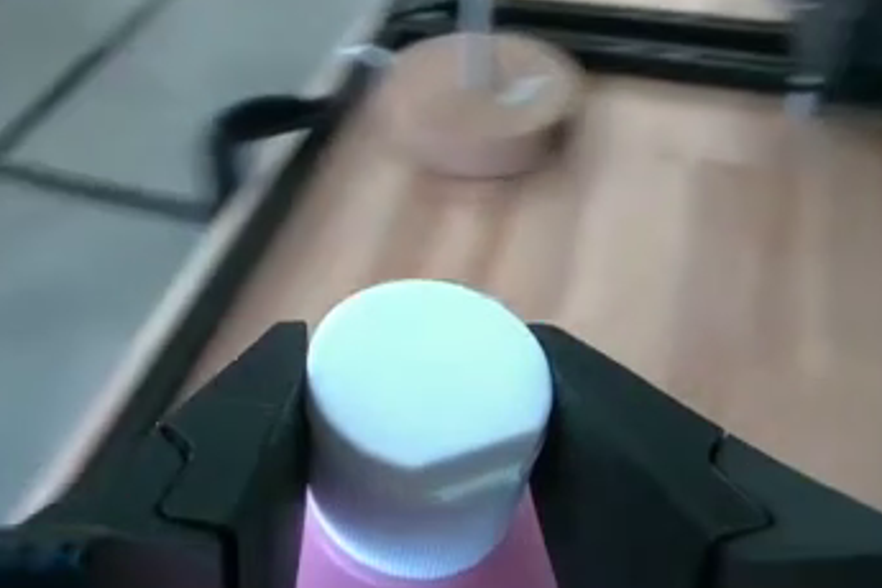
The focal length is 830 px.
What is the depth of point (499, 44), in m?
0.621
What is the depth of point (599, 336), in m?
0.457
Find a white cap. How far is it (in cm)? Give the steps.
Position in the image: (428, 369)
Opposite edges: (429, 282), (429, 579)
Size in the image = 579 - 282 = 297 px
Actual size ≈ 3.3 cm
Distance from the camera = focal length * actual size / size in the image = 830 * 3.3 / 297 = 9.2 cm
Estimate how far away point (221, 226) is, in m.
0.542
